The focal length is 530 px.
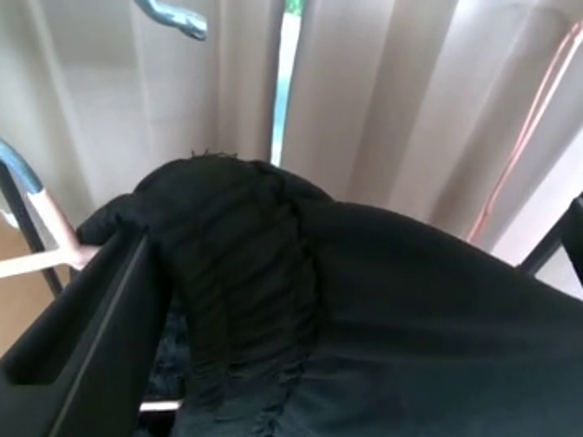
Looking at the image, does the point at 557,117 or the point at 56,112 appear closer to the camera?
the point at 557,117

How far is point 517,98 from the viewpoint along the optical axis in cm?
61.7

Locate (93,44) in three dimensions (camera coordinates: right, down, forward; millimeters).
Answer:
(-295, -261, 820)

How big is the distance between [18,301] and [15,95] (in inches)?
24.20

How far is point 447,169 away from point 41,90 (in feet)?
2.34

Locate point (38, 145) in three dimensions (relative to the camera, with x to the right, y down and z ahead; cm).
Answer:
(-51.5, -14.8, 111.6)

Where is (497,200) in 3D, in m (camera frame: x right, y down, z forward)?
(0.301, -0.026, 0.735)

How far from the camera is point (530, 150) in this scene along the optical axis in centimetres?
64.8

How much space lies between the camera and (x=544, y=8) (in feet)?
1.69

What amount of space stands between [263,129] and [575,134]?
1.450ft

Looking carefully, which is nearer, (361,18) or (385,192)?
(361,18)

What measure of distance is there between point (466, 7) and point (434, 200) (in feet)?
1.26

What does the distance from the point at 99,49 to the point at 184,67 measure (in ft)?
0.46

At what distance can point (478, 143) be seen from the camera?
0.72 metres

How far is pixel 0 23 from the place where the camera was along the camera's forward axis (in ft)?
2.81

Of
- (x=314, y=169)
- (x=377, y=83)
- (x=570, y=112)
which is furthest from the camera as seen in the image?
(x=314, y=169)

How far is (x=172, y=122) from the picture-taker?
0.91m

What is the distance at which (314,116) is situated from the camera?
76.5cm

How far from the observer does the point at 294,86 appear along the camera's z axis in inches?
28.48

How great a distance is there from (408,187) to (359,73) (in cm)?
20.7

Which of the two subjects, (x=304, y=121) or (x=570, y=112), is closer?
(x=570, y=112)

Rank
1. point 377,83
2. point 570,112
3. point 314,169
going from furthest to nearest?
point 314,169
point 377,83
point 570,112

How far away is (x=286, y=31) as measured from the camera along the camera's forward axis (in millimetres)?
660
